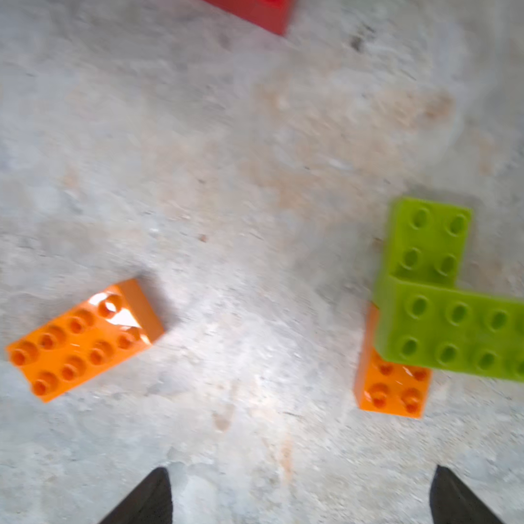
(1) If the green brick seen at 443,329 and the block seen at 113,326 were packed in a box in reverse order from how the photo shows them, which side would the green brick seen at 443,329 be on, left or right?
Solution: left
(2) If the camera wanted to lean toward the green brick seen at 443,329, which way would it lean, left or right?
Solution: right
